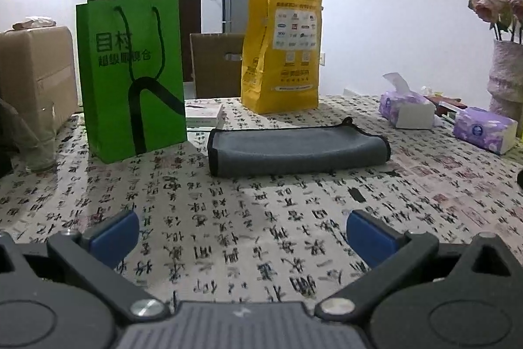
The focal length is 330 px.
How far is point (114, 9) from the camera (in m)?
0.472
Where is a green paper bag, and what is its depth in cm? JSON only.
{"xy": [130, 59], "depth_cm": 50.5}
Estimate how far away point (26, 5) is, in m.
2.244
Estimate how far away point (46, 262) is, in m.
0.077
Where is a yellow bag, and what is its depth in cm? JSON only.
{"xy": [285, 15], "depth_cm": 71.6}
